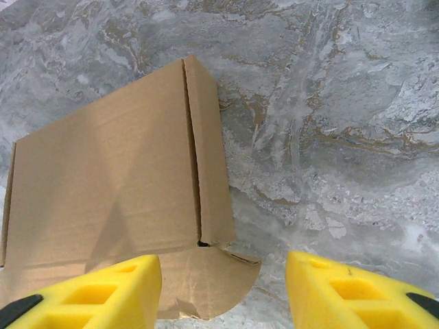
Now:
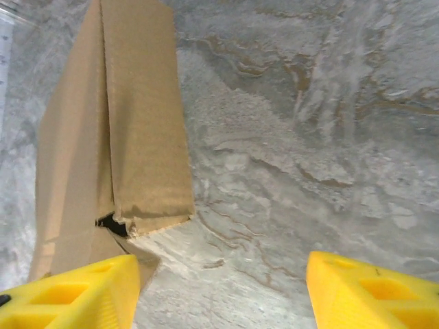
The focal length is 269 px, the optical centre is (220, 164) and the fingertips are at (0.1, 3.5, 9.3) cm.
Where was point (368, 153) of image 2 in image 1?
[310, 176]
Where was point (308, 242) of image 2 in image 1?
[263, 253]
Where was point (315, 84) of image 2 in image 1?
[269, 119]
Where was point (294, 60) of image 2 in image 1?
[252, 99]
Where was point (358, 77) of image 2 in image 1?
[302, 115]
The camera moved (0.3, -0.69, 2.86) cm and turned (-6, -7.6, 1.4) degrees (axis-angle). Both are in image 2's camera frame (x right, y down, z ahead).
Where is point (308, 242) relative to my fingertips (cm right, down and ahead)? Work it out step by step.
Same point in image 1: (263, 253)
Lens distortion: small
Without the rotation = (263, 253) rotated by (6, 7.6, -1.4) degrees = (301, 223)
Disparity in y = 223 - 242 = -19 px
Pixels from centre = 223 - 164 = 59 px
Depth = (focal length * move down - pixels from centre * move ahead) / disparity = (269 * (-0.69) - 59 * 2.86) / (-19) = (-185.61 - 168.74) / (-19) = -354.35 / (-19) = 18.7 cm
Right of the camera = (x - centre x) * depth / focal length = (308 - 220) * 18.7 / 269 = 6.1 cm
Down from the camera = (y - centre y) * depth / focal length = (242 - 164) * 18.7 / 269 = 5.4 cm
Offset = (right, down, depth) - fingertips = (6.1, 5.4, 18.7) - (0.1, 3.5, 9.3) = (6.0, 1.9, 9.4) cm
Between the fingers? no
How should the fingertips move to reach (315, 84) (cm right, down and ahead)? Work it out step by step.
Same point in image 1: (269, 119)
Lens distortion: small
Without the rotation = (269, 119) rotated by (6, 7.6, -1.4) degrees = (307, 86)
Disparity in x = 307 - 315 = -8 px, too small to triangulate
Depth by eye ~ 19.7 cm
Right of the camera = (x - centre x) * depth / focal length = (315 - 220) * 19.7 / 269 = 7.0 cm
Down from the camera = (y - centre y) * depth / focal length = (84 - 164) * 19.7 / 269 = -5.9 cm
Offset = (right, down, depth) - fingertips = (7.0, -5.9, 19.7) - (0.1, 3.5, 9.3) = (6.9, -9.4, 10.4) cm
Between the fingers? no
